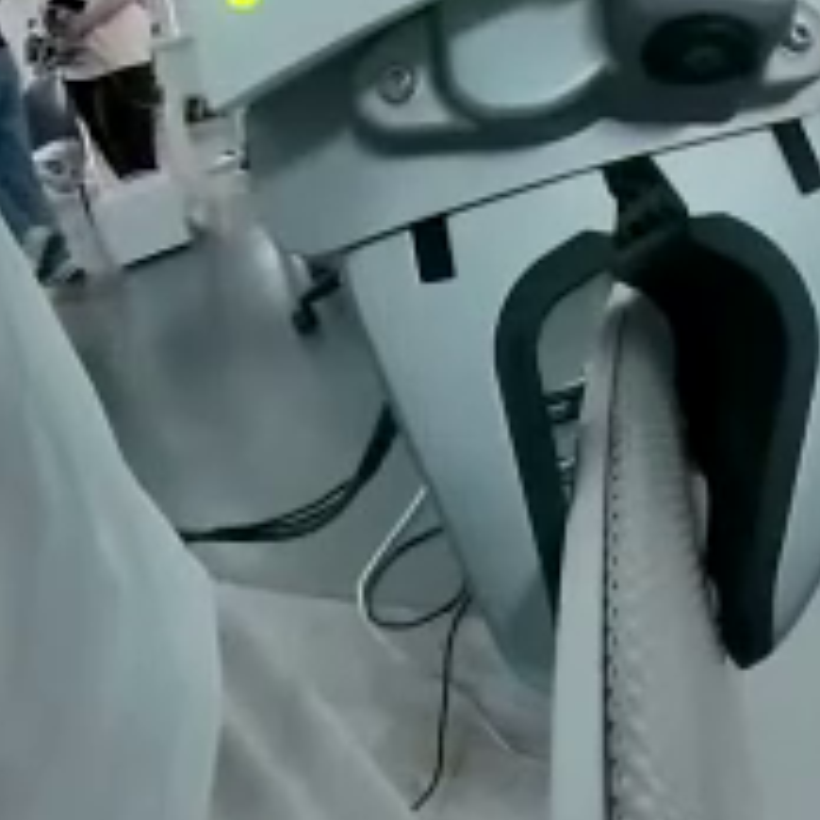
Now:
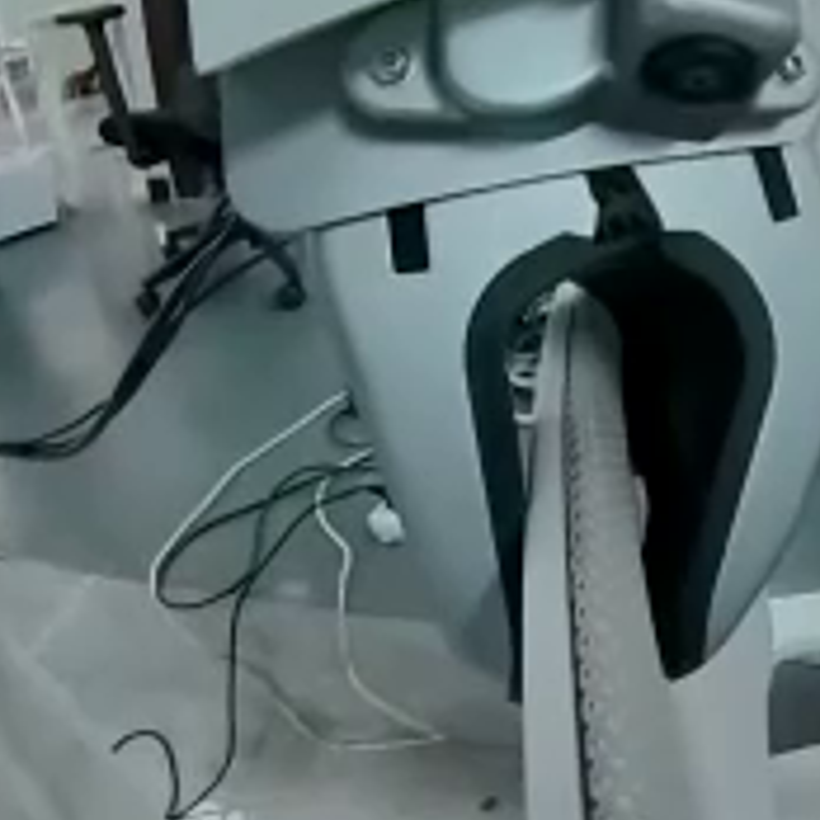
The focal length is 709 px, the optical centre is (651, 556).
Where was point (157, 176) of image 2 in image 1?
hidden
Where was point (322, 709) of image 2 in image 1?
[523, 725]
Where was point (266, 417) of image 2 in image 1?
hidden
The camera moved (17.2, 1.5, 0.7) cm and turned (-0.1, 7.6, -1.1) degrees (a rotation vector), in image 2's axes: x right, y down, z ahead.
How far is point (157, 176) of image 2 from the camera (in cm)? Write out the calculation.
In image 1: hidden, so can't triangulate
Estimated depth ~ 214.5 cm
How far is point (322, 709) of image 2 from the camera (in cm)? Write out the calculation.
In image 1: (523, 725)
Lens distortion: too large to triangulate
Estimated depth ~ 102.6 cm
